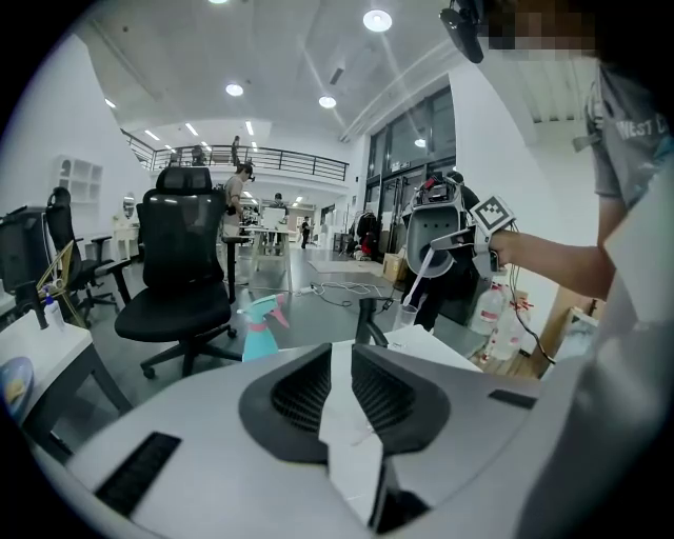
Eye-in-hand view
Query: For this image, is the surface at 319,284 less than 1 m away from the camera? Write 1 for yes and 0 for no.
Result: 0
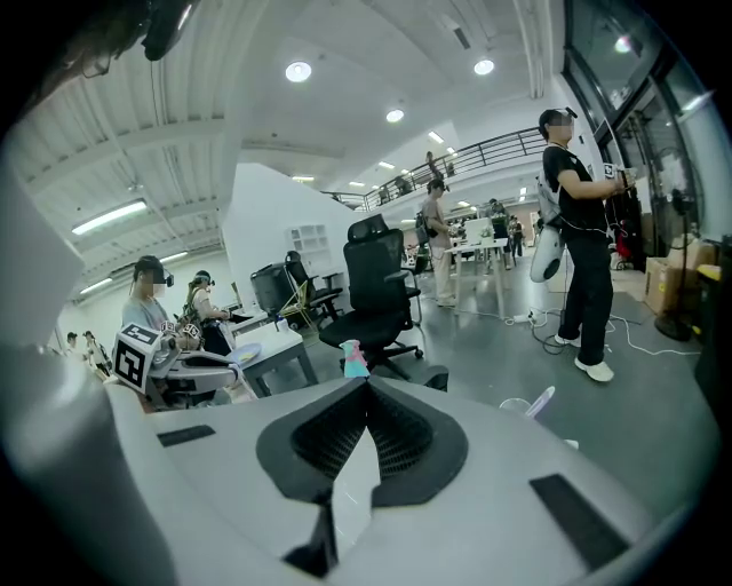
Query: For this image, is the surface at 271,285 less than 3 m away from the camera? Write 1 for yes and 0 for no.
Result: 1
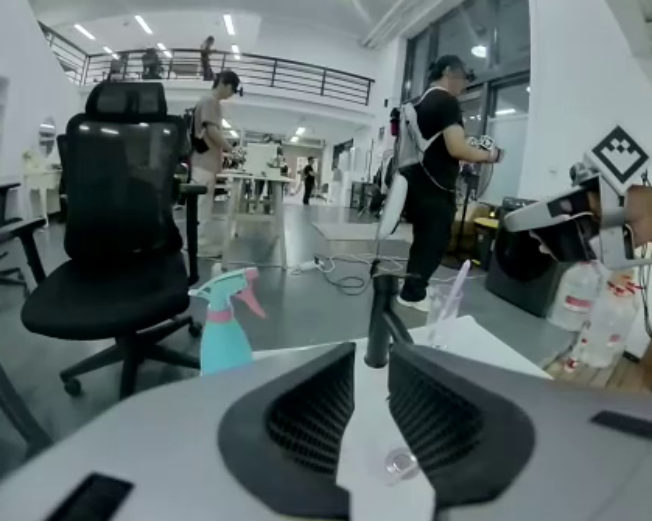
Query: For this image, is the surface at 441,83 less than 2 m away from the camera? Write 1 for yes and 0 for no.
Result: 1
